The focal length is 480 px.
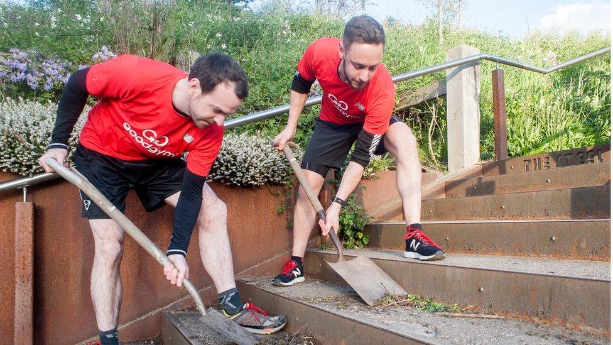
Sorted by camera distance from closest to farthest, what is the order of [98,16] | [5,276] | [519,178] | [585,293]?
[585,293] < [5,276] < [519,178] < [98,16]

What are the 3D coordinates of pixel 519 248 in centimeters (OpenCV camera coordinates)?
(113, 40, 254)

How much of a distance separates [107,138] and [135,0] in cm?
319

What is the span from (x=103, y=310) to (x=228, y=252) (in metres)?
0.68

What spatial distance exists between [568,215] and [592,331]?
48.0 inches

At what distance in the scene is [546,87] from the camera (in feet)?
18.5

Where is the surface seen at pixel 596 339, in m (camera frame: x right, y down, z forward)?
(1.00, 0.57, 1.65)

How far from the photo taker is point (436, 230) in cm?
305

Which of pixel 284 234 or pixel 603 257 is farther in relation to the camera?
pixel 284 234

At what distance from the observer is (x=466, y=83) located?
4570 millimetres

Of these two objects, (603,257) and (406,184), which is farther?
(406,184)

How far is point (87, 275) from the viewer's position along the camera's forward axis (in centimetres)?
293

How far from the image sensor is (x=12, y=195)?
8.98 ft

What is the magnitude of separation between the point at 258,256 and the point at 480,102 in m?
3.25

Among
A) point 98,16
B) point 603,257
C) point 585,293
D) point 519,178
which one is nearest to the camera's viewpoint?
point 585,293

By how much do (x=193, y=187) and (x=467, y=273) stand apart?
1.38 m

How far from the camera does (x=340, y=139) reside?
3.08 m

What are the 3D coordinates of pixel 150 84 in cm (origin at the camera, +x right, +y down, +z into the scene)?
(-75, -42, 228)

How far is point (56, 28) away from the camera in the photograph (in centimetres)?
514

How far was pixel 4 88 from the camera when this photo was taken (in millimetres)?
3785

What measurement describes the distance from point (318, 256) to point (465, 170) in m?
1.84

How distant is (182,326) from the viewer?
2.69 meters

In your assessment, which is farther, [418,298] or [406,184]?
[406,184]
